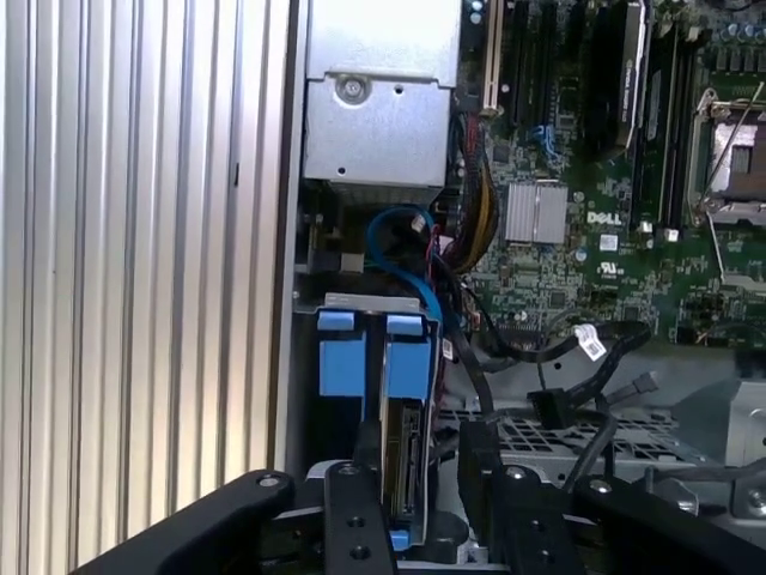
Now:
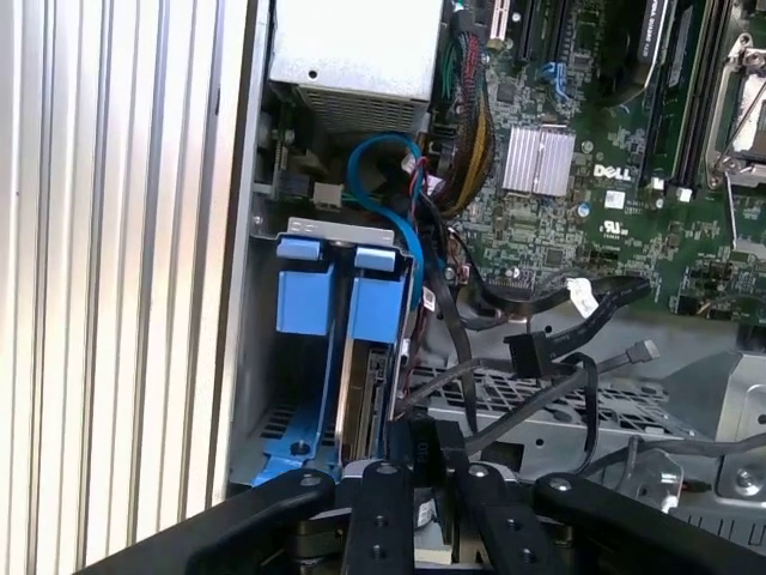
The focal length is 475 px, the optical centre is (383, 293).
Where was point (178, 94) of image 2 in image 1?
[201, 172]
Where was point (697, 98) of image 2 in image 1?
[674, 148]
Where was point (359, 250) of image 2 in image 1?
[389, 318]
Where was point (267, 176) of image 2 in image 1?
[303, 257]
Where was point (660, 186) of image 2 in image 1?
[648, 229]
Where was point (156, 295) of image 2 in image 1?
[186, 358]
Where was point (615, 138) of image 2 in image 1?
[604, 187]
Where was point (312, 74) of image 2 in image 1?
[341, 171]
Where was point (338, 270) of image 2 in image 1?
[369, 335]
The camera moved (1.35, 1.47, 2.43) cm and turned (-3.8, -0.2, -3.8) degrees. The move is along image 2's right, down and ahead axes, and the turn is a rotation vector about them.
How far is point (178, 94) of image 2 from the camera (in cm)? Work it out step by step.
Same point in image 1: (201, 172)
Lens distortion: small
Corrected for the turn = (201, 172) rotated by (3.8, 0.2, 3.8) degrees = (209, 126)
Disparity in y = 126 - 94 = 32 px
Pixels from centre = 126 - 293 = -167 px
Depth = (focal length * move down - pixels from centre * move ahead) / disparity = (475 * 1.47 - (-167) * 2.43) / 32 = (698.25 - (-405.81)) / 32 = 1104.06 / 32 = 34.5 cm
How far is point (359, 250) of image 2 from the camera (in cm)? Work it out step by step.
Same point in image 1: (389, 318)
Lens distortion: small
Corrected for the turn = (389, 318) rotated by (3.8, 0.2, 3.8) degrees = (390, 287)
Disparity in y = 287 - 250 = 37 px
Pixels from centre = 287 - 293 = -6 px
Depth = (focal length * move down - pixels from centre * move ahead) / disparity = (475 * 1.47 - (-6) * 2.43) / 37 = (698.25 - (-14.58)) / 37 = 712.83 / 37 = 19.3 cm
